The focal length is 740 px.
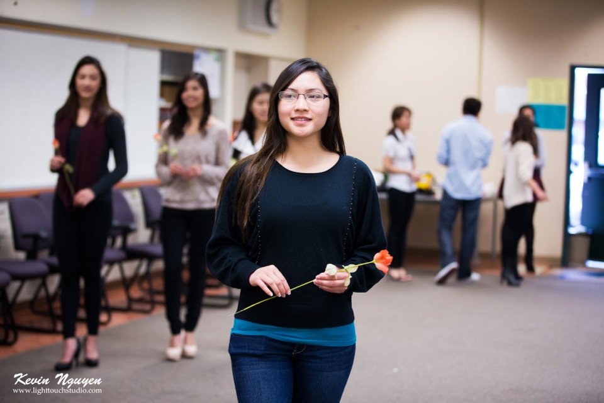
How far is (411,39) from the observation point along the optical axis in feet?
28.2

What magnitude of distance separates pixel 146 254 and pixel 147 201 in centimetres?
64

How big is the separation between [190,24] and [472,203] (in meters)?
3.18

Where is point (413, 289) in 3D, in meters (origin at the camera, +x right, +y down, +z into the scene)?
(1.01, 0.80, 6.68)

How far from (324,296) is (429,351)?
291 centimetres

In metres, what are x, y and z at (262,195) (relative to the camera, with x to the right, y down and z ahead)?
(-0.11, -0.02, 1.99)

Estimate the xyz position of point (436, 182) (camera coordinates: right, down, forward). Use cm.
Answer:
(151, -22, 828)

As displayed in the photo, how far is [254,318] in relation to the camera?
1.97 metres

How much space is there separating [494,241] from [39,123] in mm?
4940

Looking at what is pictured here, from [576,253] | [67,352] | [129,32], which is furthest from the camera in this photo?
[576,253]

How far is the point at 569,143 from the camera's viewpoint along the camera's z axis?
8.06 meters

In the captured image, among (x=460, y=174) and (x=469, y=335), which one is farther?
(x=460, y=174)

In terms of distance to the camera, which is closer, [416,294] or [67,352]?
[67,352]

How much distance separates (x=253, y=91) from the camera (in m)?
4.79

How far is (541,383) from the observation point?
4.08 metres

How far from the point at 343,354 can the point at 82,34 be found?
15.6ft

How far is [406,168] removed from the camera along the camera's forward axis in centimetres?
696

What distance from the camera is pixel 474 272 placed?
7.57m

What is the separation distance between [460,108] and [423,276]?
2.18 metres

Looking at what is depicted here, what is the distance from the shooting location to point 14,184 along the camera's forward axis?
215 inches

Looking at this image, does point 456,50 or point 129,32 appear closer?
point 129,32

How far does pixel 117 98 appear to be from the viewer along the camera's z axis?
6.34 meters

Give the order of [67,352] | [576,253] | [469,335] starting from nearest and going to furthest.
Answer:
[67,352] < [469,335] < [576,253]
